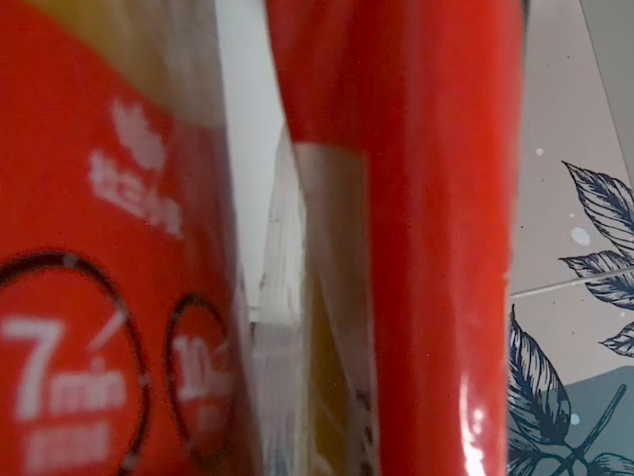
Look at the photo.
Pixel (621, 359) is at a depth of 46.9cm.
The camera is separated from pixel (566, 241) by 50.2cm.
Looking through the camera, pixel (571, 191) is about 50.7cm away.
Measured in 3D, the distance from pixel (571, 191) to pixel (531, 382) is 18.8cm.
